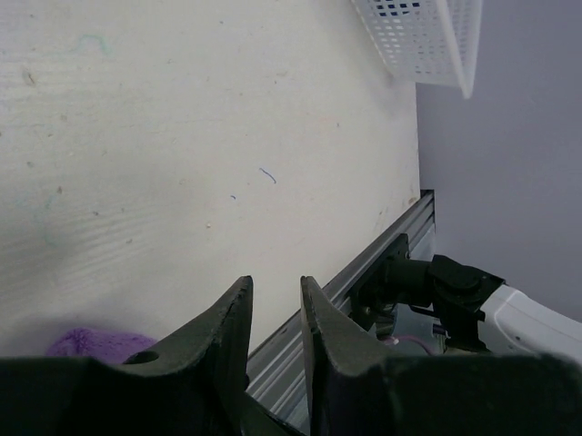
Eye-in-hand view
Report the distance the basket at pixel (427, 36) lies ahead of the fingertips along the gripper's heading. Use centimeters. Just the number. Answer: 33
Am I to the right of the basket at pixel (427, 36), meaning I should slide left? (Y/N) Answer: N
